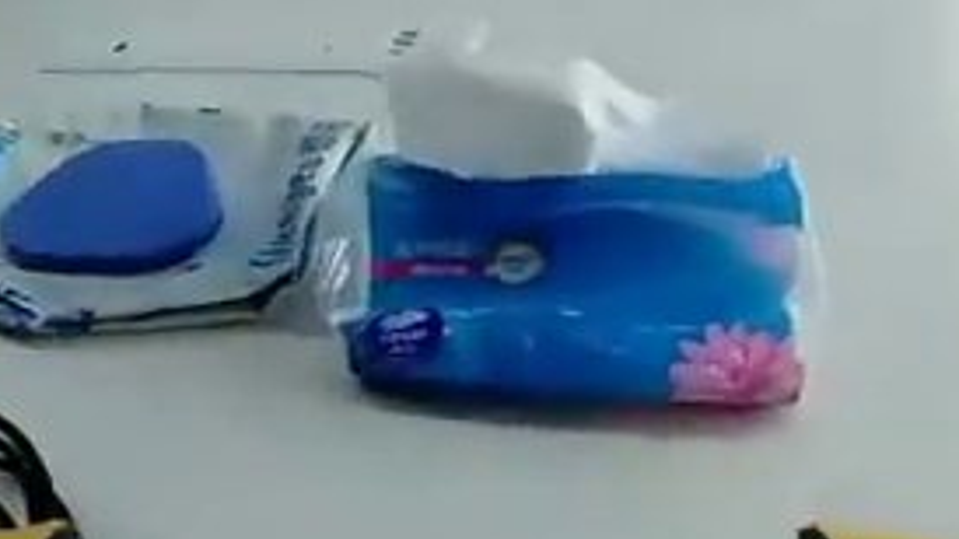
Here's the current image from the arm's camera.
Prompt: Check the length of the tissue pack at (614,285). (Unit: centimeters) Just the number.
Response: 13.0

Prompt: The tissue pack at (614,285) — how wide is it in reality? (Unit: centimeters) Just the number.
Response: 6.4

